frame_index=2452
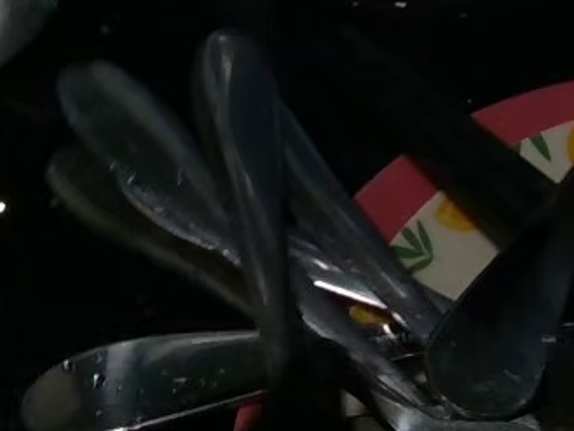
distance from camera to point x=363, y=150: 202 millimeters
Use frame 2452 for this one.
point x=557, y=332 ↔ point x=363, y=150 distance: 105 millimeters
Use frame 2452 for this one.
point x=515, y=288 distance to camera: 111 millimeters
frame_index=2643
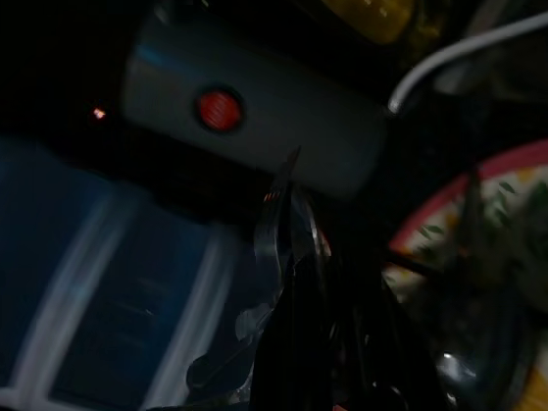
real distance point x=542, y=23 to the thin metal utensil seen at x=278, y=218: 345 millimeters
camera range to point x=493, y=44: 353 millimeters
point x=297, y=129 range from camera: 374 millimeters
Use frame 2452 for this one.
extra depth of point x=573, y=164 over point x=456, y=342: 61 millimeters
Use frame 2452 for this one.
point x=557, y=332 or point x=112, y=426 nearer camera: point x=557, y=332
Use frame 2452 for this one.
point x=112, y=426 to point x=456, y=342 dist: 65 millimeters
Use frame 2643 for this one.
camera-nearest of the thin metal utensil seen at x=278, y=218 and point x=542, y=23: the thin metal utensil seen at x=278, y=218
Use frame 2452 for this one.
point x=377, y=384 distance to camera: 108 millimeters
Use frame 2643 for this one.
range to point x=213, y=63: 352 millimeters
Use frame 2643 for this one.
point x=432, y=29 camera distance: 407 millimeters
